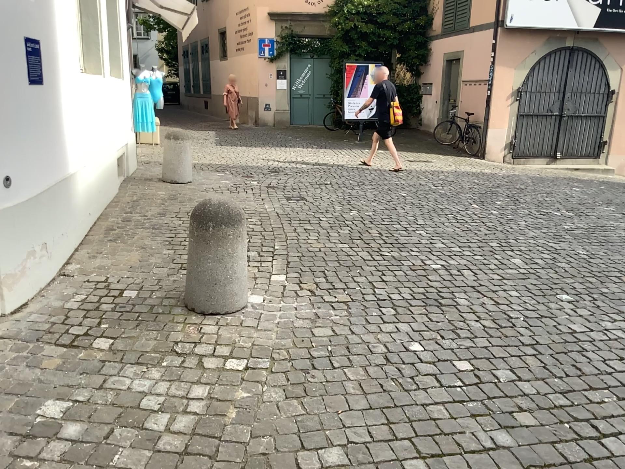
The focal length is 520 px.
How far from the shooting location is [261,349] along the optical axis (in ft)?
9.07

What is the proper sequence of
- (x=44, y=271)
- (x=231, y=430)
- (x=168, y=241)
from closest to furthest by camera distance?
(x=231, y=430) → (x=44, y=271) → (x=168, y=241)

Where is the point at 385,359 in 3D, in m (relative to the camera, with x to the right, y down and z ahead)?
(0.41, 0.66, 2.74)

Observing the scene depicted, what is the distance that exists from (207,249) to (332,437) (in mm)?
1365

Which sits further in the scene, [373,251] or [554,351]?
[373,251]

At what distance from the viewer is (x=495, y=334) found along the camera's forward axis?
311 centimetres

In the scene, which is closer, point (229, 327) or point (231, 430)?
point (231, 430)

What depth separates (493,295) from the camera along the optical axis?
3721mm

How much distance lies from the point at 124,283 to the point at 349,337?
1578mm

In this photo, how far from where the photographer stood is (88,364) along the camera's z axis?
8.30ft

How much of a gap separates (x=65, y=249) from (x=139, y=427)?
203 cm

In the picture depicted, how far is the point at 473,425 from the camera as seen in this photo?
7.45 feet

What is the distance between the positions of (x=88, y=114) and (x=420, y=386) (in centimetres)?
376

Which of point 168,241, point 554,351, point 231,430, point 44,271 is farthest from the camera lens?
point 168,241

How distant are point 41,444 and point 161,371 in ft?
2.04

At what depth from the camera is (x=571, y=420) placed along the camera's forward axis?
2.35 meters

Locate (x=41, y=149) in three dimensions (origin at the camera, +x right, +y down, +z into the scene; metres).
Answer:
(-1.69, -0.54, 3.30)

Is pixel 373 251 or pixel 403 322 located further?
pixel 373 251

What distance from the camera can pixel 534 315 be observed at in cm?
344

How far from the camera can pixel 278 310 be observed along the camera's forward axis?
3.24 m

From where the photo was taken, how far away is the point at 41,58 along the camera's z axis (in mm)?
3371

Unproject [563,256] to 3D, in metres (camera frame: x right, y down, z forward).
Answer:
(2.37, 0.20, 4.80)

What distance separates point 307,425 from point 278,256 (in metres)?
2.16
